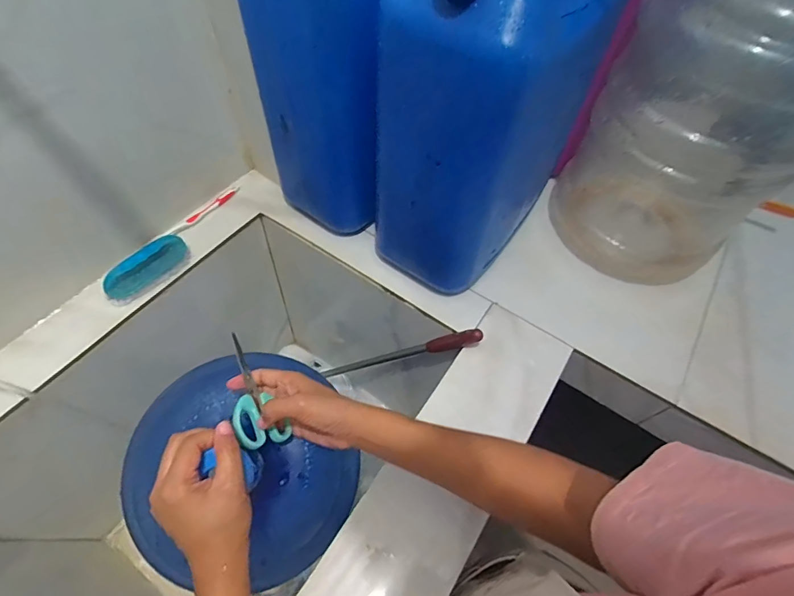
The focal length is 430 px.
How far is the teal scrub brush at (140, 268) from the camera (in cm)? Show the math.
Edge pixels: (105, 295), (185, 242)
Physical span across the line of sight ≈ 13.8 cm
Span in pixels = √((185 - 105)² + (295 - 242)²) = 96 px
Distance from the camera = focal length × physical span / span in pixels = 430 × 13.8 / 96 = 61.8 cm
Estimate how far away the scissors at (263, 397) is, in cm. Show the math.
Edge pixels: (231, 334), (284, 441)
Physical span across the line of sight ≈ 12.0 cm
Span in pixels = √((284 - 231)² + (441 - 334)²) = 119 px
Distance from the camera = focal length × physical span / span in pixels = 430 × 12.0 / 119 = 43.4 cm
